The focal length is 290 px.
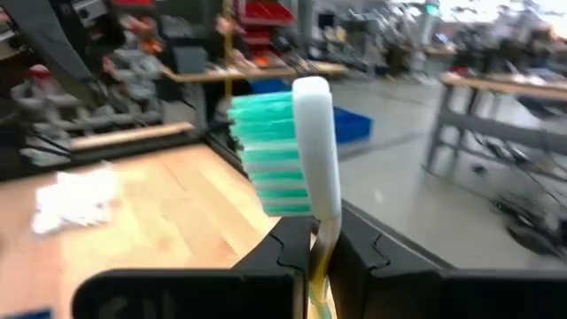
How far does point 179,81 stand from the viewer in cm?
207.9

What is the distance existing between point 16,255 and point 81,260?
0.084 metres

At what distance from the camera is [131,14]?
2.007m

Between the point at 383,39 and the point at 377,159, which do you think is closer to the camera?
the point at 377,159

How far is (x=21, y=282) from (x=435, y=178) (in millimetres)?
2683

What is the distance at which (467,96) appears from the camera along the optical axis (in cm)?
252.7

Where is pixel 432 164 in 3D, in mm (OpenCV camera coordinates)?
(1392, 36, 2691)

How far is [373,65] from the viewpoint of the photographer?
5827 mm

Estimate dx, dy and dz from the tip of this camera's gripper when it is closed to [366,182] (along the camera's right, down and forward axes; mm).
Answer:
(659, 159, 2255)

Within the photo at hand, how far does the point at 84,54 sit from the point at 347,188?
2191 millimetres

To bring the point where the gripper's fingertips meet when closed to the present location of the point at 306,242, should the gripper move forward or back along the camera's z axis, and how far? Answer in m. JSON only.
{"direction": "back", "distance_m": 0.039}

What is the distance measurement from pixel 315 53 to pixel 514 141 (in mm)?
4051

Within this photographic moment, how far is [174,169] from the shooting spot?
59.9cm

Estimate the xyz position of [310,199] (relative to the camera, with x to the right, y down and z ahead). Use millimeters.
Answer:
(6, 9, 69)

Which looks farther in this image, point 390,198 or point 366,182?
point 366,182

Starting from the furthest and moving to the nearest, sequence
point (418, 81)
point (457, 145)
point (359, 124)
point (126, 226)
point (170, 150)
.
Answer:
point (418, 81) > point (359, 124) > point (457, 145) > point (170, 150) > point (126, 226)

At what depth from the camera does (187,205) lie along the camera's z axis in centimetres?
48.3

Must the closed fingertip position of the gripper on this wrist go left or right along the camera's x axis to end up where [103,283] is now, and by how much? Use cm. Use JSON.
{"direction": "left", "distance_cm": 3.3}

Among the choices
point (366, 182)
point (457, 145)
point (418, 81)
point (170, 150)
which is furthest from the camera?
point (418, 81)

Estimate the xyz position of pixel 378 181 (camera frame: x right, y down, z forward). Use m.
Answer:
(0.780, 0.172, 2.389)

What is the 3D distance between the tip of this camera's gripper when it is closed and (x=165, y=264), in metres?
0.321

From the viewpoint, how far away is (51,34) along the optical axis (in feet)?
0.504

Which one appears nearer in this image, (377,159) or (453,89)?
(453,89)

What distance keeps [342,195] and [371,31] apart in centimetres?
470.6

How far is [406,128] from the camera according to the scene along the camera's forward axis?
12.174ft

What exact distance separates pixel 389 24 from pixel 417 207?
4.766 metres

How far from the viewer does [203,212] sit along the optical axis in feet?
1.531
